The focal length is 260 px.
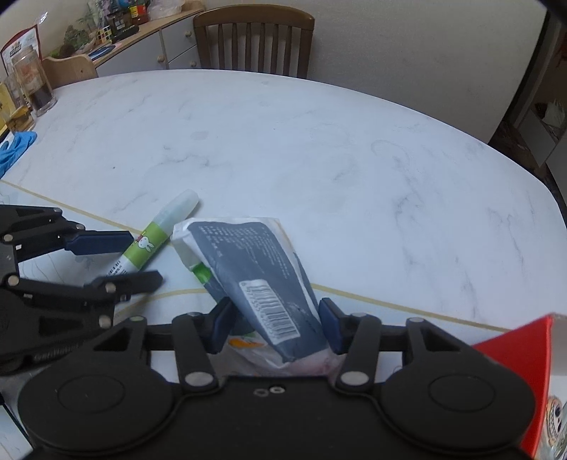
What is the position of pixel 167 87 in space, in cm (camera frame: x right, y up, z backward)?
(-17.2, 24.1, -33.4)

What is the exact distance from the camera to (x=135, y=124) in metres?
0.29

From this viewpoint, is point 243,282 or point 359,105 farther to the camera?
point 359,105

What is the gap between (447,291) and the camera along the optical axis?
0.595 ft

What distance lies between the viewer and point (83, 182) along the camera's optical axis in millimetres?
237

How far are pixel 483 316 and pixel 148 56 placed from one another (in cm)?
92.5

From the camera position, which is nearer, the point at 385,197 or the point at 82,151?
the point at 385,197

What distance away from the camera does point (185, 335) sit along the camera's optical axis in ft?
0.26

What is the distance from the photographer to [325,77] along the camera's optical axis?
87.3 centimetres

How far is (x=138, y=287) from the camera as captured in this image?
157 millimetres

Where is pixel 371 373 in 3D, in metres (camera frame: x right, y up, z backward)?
(0.024, -0.033, -0.058)

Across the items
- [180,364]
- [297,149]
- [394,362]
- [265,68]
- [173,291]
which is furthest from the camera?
[265,68]

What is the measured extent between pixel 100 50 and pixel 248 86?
588mm

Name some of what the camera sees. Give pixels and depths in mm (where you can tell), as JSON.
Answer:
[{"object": "red box", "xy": [521, 360]}, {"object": "wipes packet", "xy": [255, 268], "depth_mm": 114}]

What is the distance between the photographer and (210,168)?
0.24m

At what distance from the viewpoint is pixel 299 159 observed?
0.25 metres

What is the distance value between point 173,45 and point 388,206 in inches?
34.65

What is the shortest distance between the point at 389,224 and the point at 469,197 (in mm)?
121
